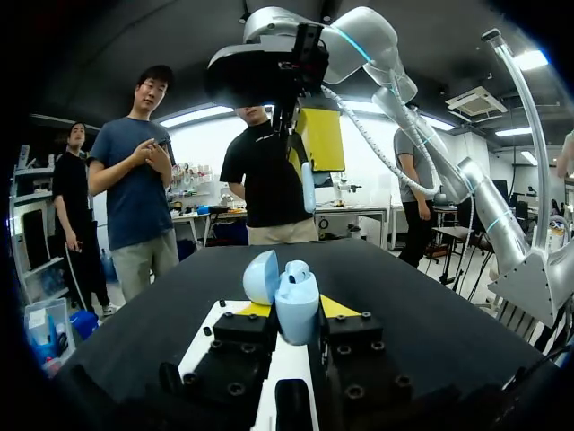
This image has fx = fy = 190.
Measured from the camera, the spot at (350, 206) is 2.50 m away.
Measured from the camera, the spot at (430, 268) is 2.00 m away.
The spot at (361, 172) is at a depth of 2.90 m.
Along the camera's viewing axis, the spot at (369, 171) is 2.91 m out.
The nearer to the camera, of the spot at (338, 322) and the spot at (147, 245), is the spot at (338, 322).
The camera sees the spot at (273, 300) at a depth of 0.09 m.
